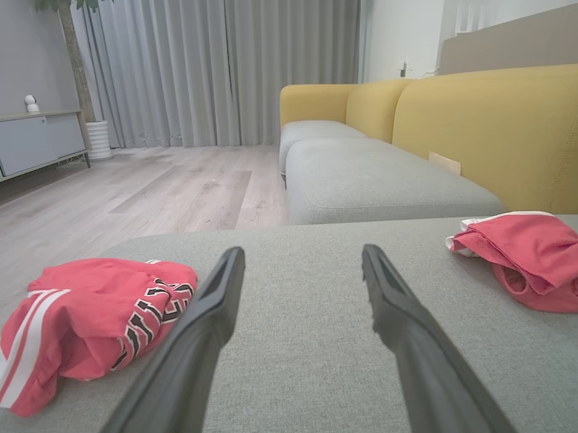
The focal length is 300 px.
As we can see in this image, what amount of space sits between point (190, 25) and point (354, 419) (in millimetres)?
4052

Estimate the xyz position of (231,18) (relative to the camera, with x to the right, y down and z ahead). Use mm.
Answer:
(-626, -2176, 3384)

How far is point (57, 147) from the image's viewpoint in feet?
7.770

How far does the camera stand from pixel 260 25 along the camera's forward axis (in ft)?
11.205

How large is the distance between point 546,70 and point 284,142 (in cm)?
141.0

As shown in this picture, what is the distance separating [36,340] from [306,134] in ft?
6.131

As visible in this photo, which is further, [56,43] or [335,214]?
[56,43]

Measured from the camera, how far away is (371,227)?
1.754 feet

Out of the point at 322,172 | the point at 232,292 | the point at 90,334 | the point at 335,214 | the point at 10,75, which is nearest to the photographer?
the point at 232,292

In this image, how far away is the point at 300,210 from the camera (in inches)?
33.44

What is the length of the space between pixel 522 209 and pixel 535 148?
15.9 cm

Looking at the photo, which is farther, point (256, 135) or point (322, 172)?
point (256, 135)

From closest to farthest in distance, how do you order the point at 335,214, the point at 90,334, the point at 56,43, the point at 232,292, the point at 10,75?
the point at 232,292 < the point at 90,334 < the point at 335,214 < the point at 10,75 < the point at 56,43

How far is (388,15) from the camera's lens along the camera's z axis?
2.562 metres

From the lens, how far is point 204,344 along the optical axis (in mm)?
70

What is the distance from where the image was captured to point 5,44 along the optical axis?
2.332 meters

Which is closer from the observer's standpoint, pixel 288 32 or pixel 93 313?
pixel 93 313

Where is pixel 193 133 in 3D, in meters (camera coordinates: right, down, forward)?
(-1.164, -1.018, 3.797)

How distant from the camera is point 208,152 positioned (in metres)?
3.416

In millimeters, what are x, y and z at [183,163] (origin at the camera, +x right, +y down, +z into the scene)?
(-979, -488, 2870)

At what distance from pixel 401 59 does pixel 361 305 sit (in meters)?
2.530

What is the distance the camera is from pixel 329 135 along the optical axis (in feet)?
6.144

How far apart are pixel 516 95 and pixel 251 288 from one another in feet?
3.029
